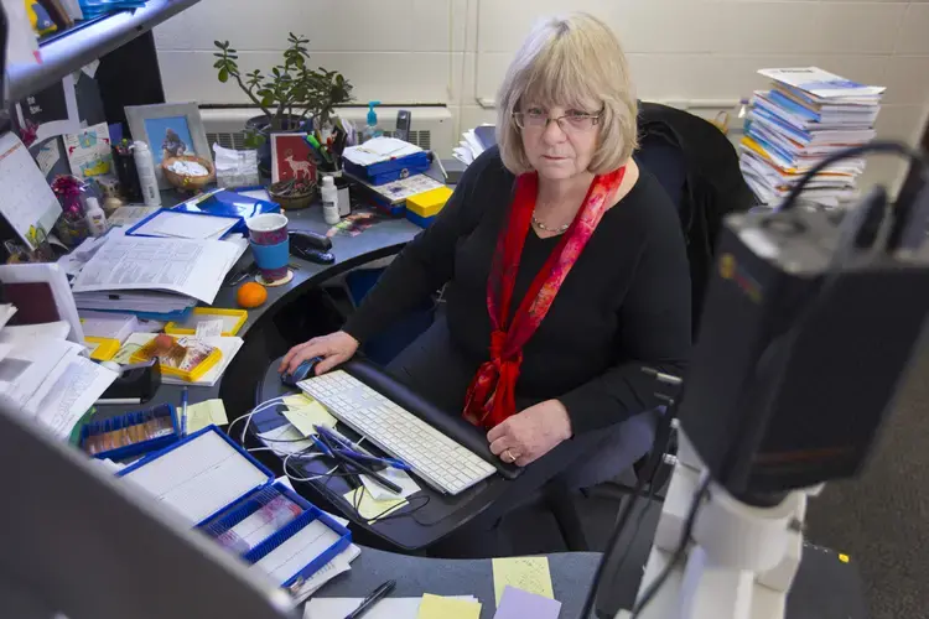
Q1. How far apart are the white computer keyboard at (399, 432) and the red patterned scarf at (536, 300) in real space, point to point?
A1. That's roughly 0.40 m.

Q2. For the red patterned scarf, is its width over 0.3 m?
A2. no

Q3. I need the length of the pile of paper at (155, 274).
A3. 0.37 m.

Q4. Distance from camera: which is greater, the pile of paper at (155, 274) or the white computer keyboard?
A4. That's the pile of paper.

Q5. Guess how far the red patterned scarf is from the lens.
A5. Looks like 1.82 m.

